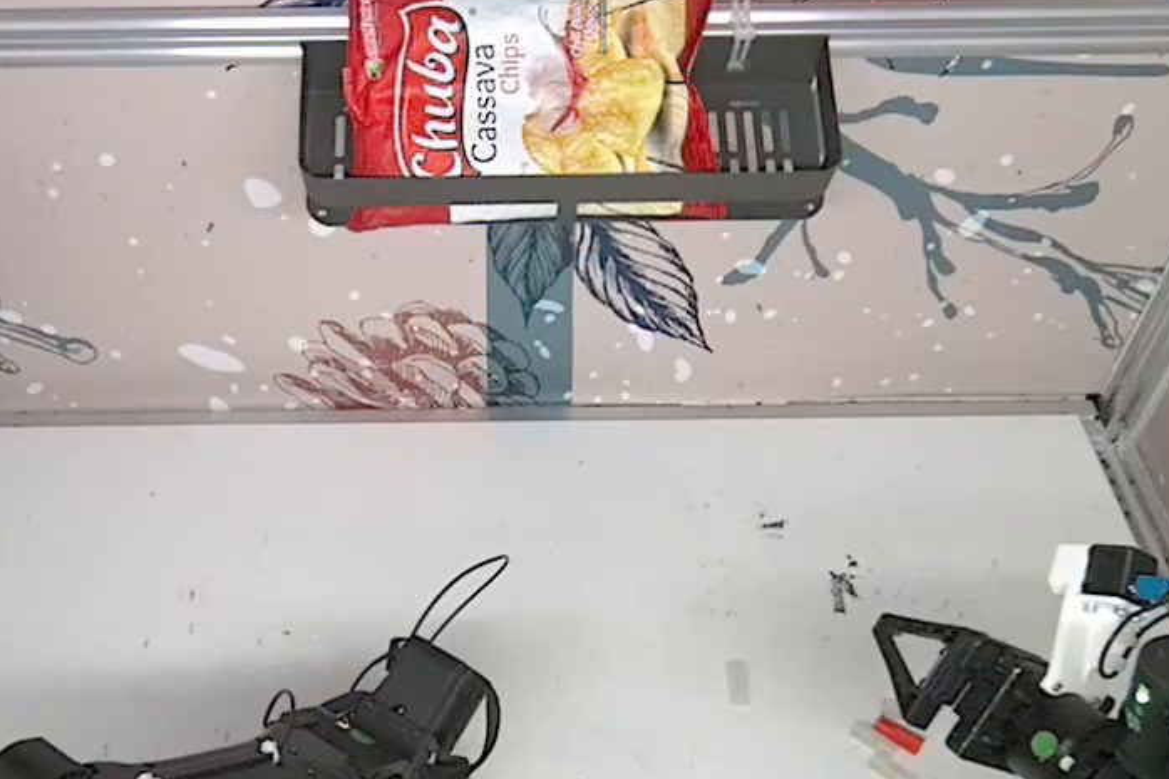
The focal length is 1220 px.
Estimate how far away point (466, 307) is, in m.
1.19
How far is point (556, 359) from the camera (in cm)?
123.3
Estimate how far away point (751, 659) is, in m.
1.05
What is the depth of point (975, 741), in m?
0.69
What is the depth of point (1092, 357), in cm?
123.0
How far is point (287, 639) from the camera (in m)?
1.07
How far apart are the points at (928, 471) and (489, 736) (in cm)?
61.8
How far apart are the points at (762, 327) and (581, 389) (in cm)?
19.2
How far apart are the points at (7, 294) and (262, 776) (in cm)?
74.4
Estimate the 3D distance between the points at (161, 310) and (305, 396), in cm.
17.0
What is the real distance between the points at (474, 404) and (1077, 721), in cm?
72.6
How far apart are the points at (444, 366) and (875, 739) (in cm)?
54.9
